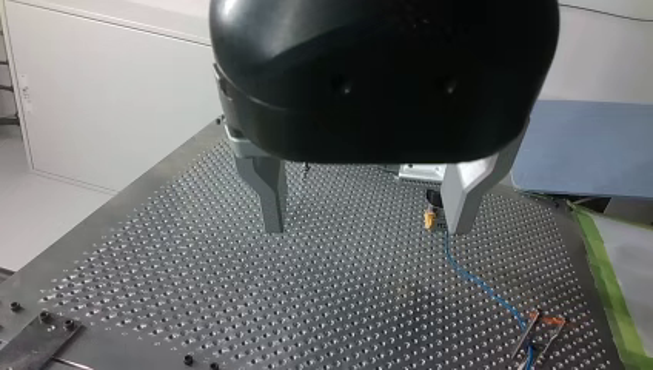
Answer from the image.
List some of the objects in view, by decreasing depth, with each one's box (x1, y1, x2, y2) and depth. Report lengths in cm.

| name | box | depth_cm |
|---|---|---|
| white cabinet | [5, 2, 222, 191] | 183.7 |
| white cabinet | [542, 0, 653, 105] | 137.7 |
| blue board | [513, 100, 653, 199] | 115.7 |
| green tape | [571, 205, 653, 370] | 68.4 |
| metal bracket | [0, 311, 82, 370] | 50.8 |

